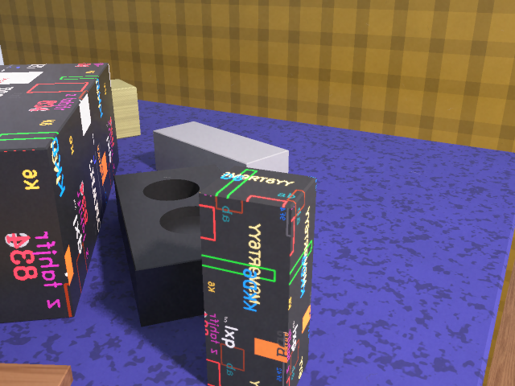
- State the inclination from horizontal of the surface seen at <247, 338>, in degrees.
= 90
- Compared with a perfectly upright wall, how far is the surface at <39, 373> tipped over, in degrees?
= 90
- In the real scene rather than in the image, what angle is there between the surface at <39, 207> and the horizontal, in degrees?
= 90
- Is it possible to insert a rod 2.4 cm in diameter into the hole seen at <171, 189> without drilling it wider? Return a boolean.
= true
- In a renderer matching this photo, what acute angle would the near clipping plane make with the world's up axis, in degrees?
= 23
